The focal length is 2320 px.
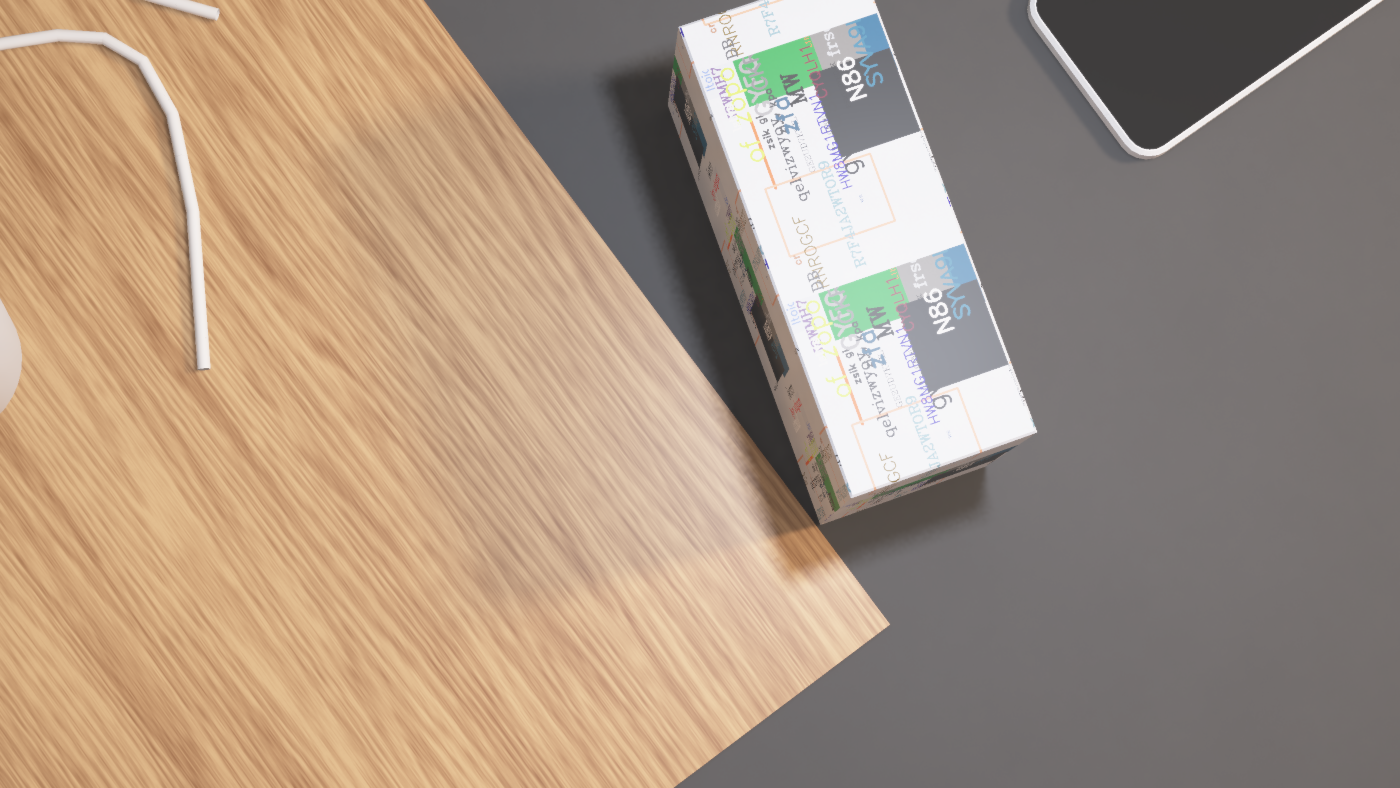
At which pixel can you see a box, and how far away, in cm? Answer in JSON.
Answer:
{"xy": [843, 250], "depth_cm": 75.0}

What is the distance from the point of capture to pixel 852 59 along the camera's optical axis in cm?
76.0

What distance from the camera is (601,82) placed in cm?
85.4

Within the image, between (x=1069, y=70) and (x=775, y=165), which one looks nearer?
(x=775, y=165)

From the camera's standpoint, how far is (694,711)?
0.821 metres

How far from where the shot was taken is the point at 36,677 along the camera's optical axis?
81.2 cm

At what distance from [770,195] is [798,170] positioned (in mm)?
12

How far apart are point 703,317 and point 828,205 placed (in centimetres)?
10.5

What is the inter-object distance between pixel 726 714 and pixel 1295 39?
1.069ft

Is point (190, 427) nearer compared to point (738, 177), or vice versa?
point (738, 177)

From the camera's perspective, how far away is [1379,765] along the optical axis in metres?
0.832

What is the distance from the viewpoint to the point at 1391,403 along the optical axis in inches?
33.54

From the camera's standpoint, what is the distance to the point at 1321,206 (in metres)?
0.861

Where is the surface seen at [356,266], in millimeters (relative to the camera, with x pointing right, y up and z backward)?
(-124, 46, -838)

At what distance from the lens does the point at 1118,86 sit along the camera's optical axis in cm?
85.5

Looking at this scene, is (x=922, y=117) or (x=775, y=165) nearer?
(x=775, y=165)

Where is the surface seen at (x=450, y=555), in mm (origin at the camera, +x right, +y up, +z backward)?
(-89, -57, -825)

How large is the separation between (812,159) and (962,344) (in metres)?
0.077
